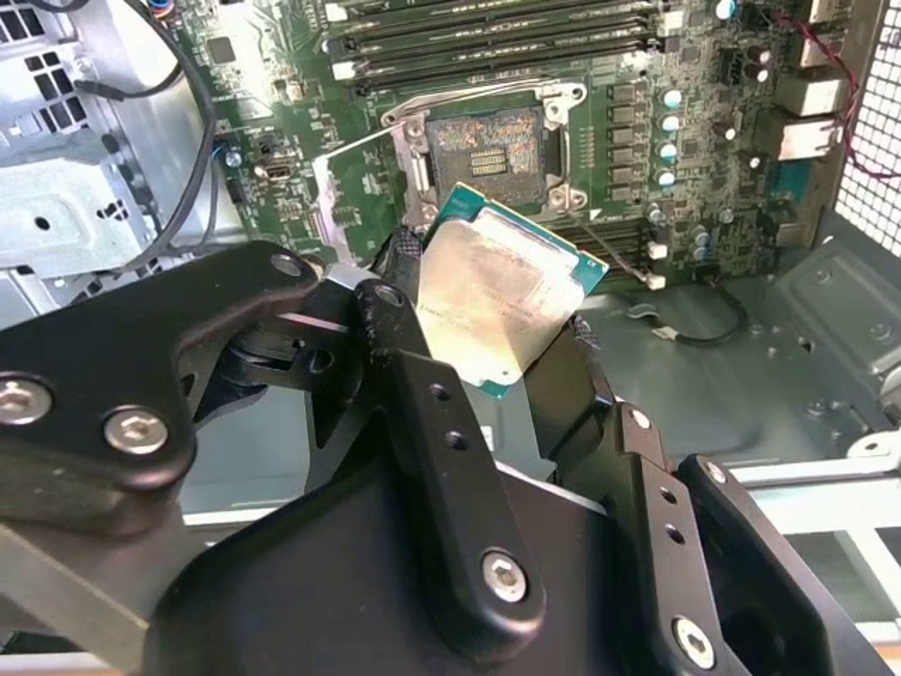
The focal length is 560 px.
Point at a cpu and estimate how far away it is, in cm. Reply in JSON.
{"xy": [492, 303], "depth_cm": 14.4}
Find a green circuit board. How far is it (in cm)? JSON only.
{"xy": [634, 86], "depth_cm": 26.9}
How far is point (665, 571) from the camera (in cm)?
7.5
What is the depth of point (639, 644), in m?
0.066
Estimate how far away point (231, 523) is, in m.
0.236
